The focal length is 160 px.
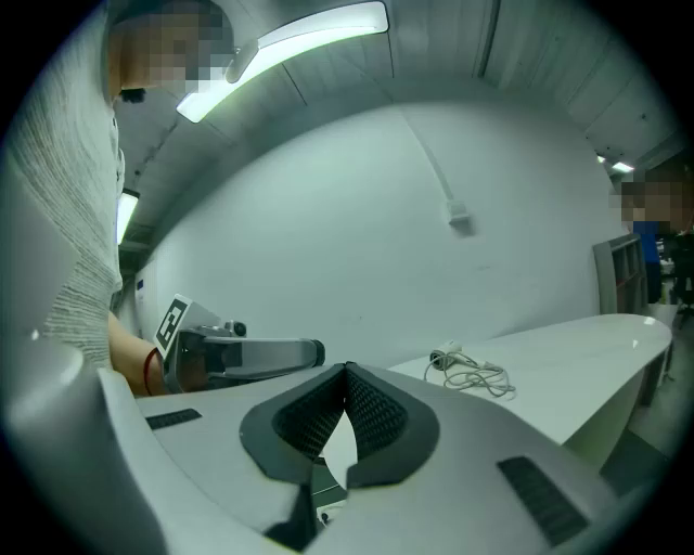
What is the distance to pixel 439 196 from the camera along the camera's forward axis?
655 millimetres

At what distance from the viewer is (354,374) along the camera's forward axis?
3.74 inches

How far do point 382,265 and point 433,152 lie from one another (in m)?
0.656

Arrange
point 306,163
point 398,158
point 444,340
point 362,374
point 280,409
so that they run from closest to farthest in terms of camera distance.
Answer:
point 280,409 < point 362,374 < point 444,340 < point 398,158 < point 306,163

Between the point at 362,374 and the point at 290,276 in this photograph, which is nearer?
the point at 362,374

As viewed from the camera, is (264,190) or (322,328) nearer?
(322,328)

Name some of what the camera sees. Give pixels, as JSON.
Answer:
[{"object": "cord", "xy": [475, 375]}]

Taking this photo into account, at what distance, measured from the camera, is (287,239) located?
82.0 centimetres

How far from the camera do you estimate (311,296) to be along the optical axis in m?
0.770

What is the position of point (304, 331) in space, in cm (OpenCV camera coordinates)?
(-21.4, 26.2, 77.0)

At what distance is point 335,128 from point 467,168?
79.4 centimetres

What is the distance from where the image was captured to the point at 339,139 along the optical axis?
2.590 ft

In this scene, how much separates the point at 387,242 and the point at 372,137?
0.634 meters

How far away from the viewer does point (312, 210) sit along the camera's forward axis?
795mm

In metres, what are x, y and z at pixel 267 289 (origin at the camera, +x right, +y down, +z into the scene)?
(-0.435, 0.065, 0.832)

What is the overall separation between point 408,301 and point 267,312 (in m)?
0.714

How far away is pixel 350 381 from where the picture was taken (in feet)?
0.317

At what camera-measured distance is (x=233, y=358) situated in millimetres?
100
